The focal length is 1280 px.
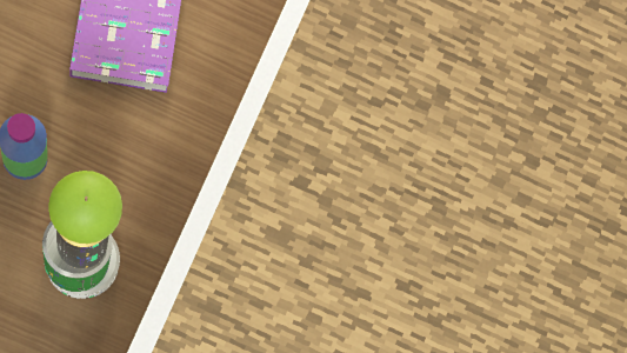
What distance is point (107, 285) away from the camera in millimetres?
1450

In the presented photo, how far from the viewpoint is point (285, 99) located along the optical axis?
8.244ft

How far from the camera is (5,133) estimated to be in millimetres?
1386

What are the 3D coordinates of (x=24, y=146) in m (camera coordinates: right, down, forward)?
(-0.317, -0.033, 1.383)

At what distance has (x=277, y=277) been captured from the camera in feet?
7.960

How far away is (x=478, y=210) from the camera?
2.534 meters

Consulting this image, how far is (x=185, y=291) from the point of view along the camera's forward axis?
7.831 feet

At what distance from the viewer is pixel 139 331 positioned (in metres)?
1.170

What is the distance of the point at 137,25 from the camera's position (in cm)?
153.2

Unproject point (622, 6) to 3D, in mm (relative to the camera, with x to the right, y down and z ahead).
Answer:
(639, -351, 2698)

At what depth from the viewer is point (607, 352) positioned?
251.5 cm
